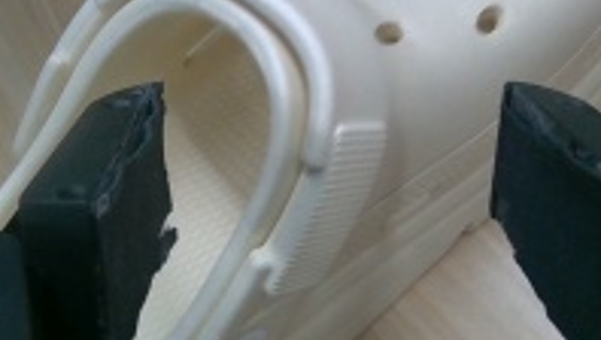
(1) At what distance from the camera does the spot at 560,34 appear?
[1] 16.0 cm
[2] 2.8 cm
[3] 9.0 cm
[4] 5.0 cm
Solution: 1
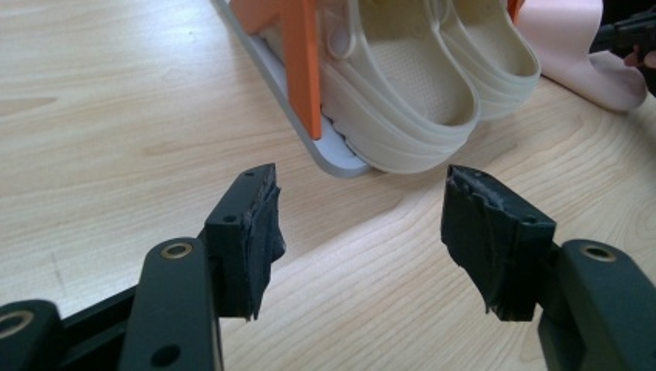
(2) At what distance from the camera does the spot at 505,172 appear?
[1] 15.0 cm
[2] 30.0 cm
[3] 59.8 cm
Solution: 2
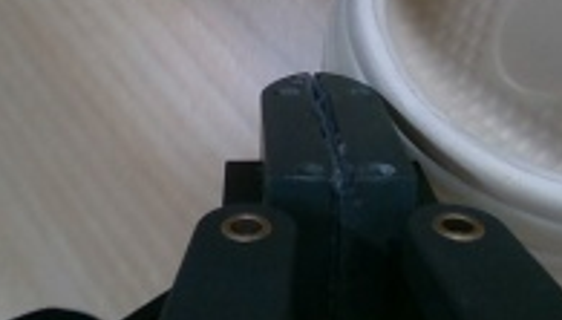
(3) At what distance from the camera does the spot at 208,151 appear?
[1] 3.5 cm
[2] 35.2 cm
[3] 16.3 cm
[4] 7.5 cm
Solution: 3
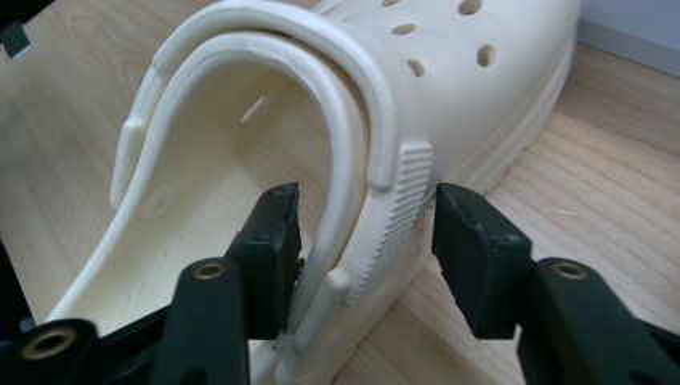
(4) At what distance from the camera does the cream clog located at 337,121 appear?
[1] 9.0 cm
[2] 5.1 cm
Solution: 1
